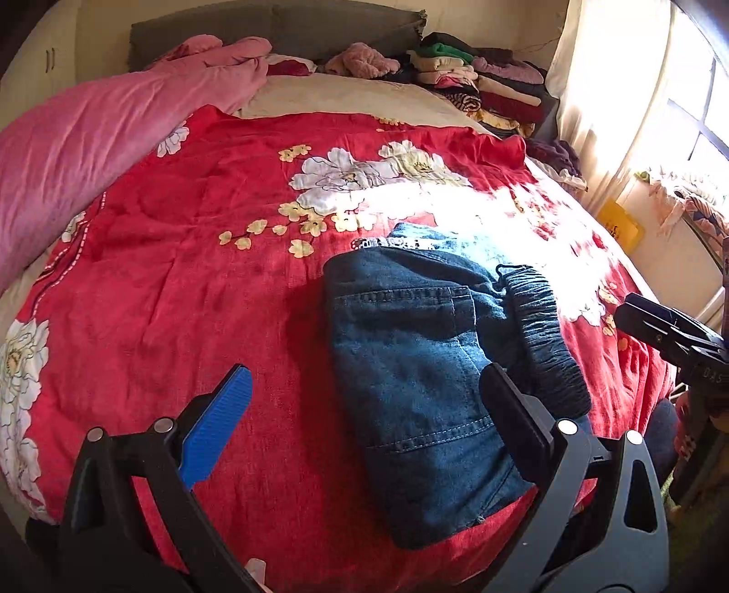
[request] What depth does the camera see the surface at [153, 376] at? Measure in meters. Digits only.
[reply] 0.146
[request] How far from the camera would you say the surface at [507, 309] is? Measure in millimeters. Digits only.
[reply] 169
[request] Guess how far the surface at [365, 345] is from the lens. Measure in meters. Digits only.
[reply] 0.163
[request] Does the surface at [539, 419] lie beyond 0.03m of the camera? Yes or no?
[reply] Yes
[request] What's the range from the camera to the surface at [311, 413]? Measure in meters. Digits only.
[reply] 0.155
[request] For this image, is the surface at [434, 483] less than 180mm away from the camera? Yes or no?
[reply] Yes
